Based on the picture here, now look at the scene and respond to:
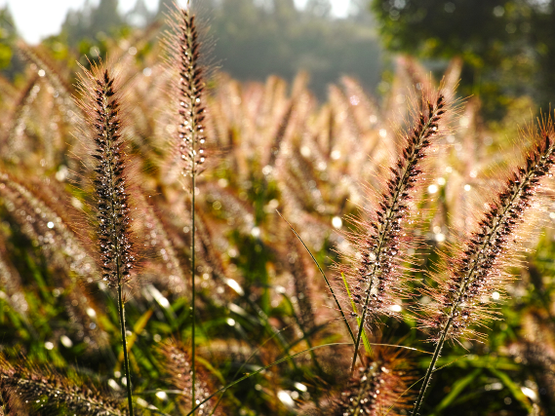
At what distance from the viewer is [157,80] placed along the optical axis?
3.63 m

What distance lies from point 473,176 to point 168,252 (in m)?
1.93

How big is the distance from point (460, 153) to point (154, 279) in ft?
8.29

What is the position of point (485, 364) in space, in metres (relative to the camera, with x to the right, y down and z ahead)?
(0.97, 0.73, 1.85)

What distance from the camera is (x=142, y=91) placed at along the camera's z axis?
3.89 meters

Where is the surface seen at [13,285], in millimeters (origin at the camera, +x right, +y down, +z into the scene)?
(-1404, 415, 2169)

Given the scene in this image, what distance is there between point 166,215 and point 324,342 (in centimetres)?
117

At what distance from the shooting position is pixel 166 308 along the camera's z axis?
203 cm

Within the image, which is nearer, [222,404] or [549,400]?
[222,404]

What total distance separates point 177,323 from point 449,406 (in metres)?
1.40

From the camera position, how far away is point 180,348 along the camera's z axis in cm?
137

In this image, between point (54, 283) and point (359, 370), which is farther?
point (54, 283)

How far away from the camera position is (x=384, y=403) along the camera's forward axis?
45.4 inches

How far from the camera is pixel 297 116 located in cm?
324

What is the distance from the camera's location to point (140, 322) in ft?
6.18

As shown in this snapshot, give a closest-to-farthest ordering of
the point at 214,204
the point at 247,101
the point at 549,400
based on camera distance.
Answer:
the point at 549,400, the point at 214,204, the point at 247,101

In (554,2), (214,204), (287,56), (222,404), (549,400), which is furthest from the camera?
(287,56)

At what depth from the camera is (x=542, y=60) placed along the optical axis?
538 inches

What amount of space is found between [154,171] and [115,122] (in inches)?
79.9

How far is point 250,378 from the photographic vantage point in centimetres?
183

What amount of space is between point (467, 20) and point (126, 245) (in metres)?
18.5

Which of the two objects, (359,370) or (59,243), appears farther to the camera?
(59,243)

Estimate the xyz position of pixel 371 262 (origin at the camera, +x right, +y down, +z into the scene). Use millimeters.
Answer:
(245, 143, 1050)
